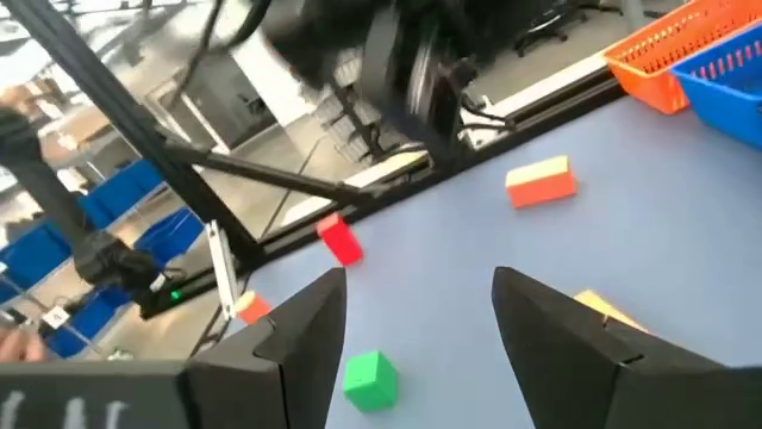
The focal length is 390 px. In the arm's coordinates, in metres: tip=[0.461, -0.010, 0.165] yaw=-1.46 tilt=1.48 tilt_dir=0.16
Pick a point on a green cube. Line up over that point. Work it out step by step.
Green cube: pixel (370, 380)
Spot straight below the gripper: below the picture
Error right in the picture ≈ -0.099 m
Error up in the picture ≈ 0.106 m
Picture right, in the arm's axes = (cos(yaw), sin(yaw)) = (cos(-1.46), sin(-1.46)) = (0.111, -0.994)
Picture up, in the arm's axes = (-sin(yaw), cos(yaw)) = (0.994, 0.111)
Move = error right × picture right + error up × picture up = -0.099 × (0.111, -0.994) + 0.106 × (0.994, 0.111) = (0.094, 0.110) m
Target = tip + move = (0.461, -0.010) + (0.094, 0.110) = (0.555, 0.100) m
Distance to move = √(0.094² + 0.110²) = 0.145 m
Already lined up (within 0.02 m)? 0.145 ≥ 0.02, so no
